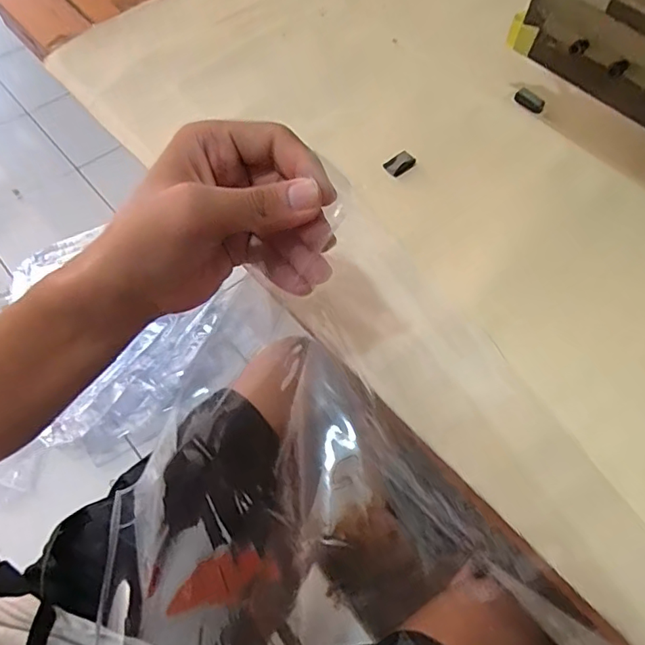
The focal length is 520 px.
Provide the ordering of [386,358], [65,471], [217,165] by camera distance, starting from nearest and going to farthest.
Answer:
[217,165] → [386,358] → [65,471]

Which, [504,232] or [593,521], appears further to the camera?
[504,232]

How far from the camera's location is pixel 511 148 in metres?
0.402

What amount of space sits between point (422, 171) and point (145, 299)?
23.0 centimetres

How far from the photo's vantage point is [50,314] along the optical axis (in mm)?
257

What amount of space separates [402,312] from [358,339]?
0.109 ft

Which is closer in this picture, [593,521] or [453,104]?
[593,521]

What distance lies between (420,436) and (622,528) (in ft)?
0.352

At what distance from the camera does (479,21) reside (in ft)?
1.571

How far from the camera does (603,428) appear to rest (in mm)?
283

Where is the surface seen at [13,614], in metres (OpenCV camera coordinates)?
(-0.249, 0.235, 0.415)

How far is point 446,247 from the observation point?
0.344 meters

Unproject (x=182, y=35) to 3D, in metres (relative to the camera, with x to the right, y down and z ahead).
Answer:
(-0.120, -0.247, 0.442)

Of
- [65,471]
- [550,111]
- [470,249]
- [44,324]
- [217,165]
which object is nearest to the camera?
[217,165]

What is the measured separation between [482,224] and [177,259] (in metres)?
0.219

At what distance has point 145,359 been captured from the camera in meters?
1.109

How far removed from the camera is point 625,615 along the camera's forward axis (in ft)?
0.774

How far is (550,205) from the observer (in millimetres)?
366

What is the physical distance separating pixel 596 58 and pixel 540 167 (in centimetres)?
7.9

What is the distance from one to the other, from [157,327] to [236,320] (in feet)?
0.601

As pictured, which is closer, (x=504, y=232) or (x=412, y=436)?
(x=412, y=436)

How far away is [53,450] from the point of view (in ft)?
3.596

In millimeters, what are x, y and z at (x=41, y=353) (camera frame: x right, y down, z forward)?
(-150, 17, 275)
